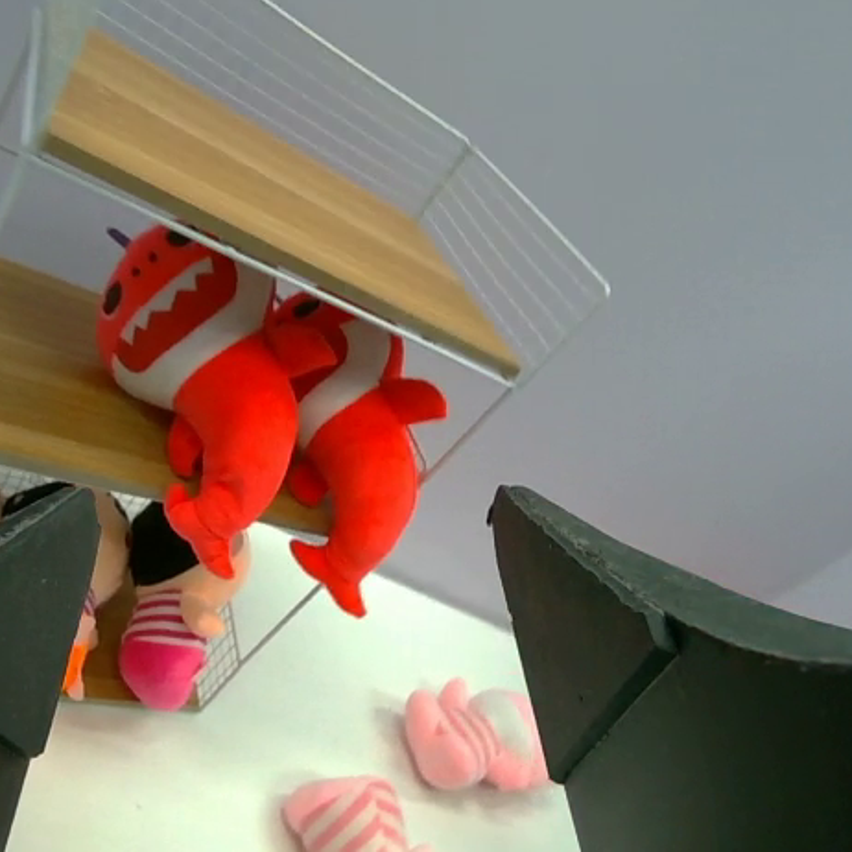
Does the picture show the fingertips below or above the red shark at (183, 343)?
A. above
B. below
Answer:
B.
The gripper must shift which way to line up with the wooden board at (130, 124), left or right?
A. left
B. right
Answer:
A.
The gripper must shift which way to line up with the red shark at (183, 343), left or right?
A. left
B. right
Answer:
A.
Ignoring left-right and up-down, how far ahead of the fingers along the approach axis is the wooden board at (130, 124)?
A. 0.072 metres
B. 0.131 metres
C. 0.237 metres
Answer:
C.
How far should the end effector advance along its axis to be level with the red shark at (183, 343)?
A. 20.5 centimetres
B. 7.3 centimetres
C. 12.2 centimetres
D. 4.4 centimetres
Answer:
A.
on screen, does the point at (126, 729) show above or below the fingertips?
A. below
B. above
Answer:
A.
